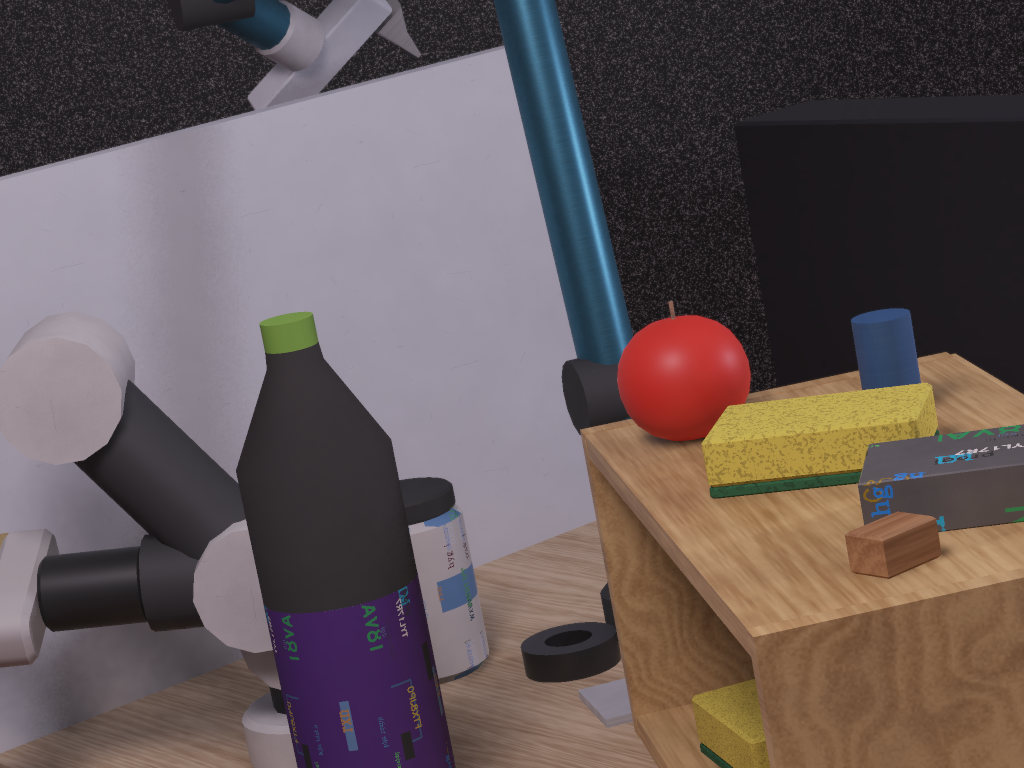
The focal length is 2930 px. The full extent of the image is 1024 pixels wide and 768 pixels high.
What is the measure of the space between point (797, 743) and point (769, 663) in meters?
0.040

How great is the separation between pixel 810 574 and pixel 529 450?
870mm

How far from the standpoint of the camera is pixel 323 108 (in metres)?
2.104

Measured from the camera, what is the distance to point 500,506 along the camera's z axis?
2.223m

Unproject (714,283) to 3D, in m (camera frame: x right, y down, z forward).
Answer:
(0.306, -0.152, 4.427)

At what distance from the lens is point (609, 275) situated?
192.8 cm

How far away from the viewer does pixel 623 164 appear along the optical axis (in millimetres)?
4378

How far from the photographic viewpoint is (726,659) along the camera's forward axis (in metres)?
1.773

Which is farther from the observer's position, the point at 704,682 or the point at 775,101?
the point at 775,101

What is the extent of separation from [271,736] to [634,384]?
348 mm

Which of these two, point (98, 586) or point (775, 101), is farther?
point (775, 101)

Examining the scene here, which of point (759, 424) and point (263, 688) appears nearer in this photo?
point (759, 424)

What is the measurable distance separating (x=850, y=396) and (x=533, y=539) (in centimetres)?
70.4

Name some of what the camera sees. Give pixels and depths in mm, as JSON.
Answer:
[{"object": "block", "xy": [893, 545], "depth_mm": 1346}]

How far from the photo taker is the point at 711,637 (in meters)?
1.769

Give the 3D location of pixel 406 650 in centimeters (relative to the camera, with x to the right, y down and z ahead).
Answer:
(-5.8, 14.8, 162.0)

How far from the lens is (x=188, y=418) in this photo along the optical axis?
205.0 centimetres

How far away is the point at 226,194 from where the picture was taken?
81.04 inches
